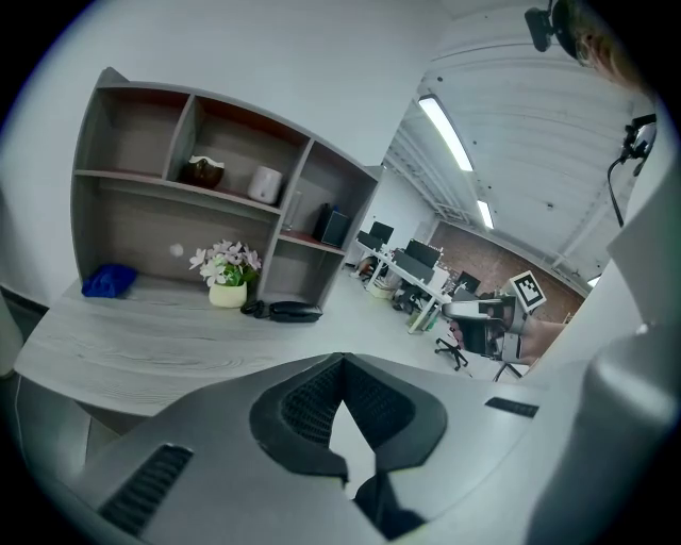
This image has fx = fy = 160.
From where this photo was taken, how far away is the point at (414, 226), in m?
approximately 4.198 meters
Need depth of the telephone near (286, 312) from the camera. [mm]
approximately 511 millimeters
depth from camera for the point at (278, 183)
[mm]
approximately 387 millimeters
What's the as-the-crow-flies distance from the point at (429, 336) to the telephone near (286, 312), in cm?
approximately 267.6 centimeters
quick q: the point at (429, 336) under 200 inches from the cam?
yes
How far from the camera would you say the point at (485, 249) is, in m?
approximately 3.405 meters
